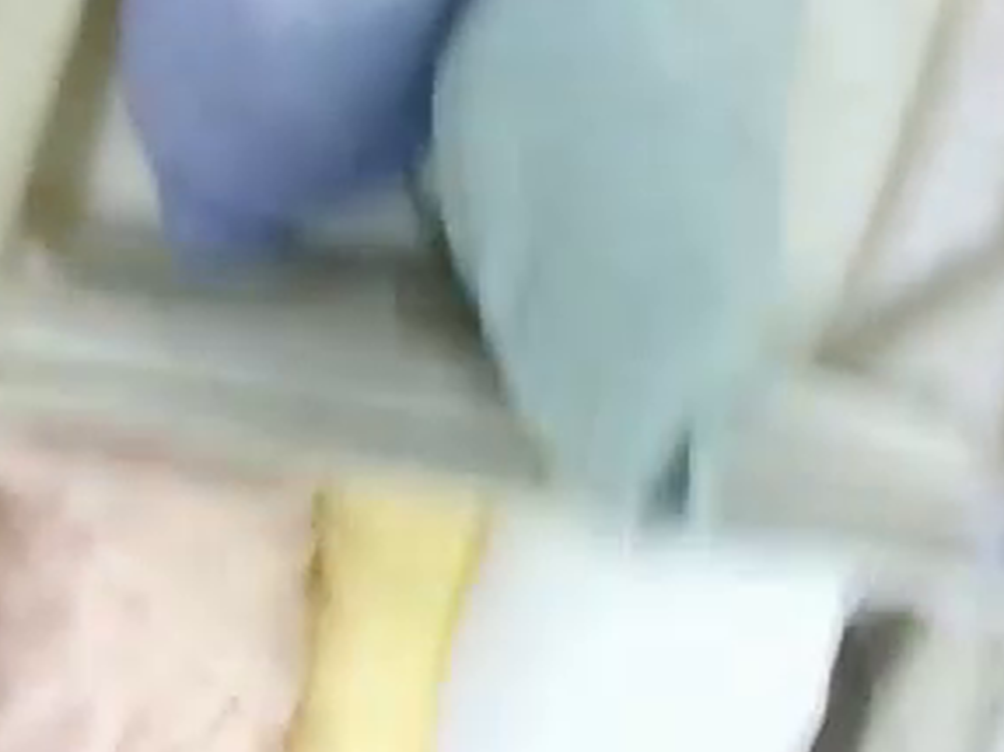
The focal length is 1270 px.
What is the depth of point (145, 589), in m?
0.290
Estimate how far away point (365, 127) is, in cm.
30.4
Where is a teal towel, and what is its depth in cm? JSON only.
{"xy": [620, 57], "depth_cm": 25.9}
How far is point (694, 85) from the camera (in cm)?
26.0
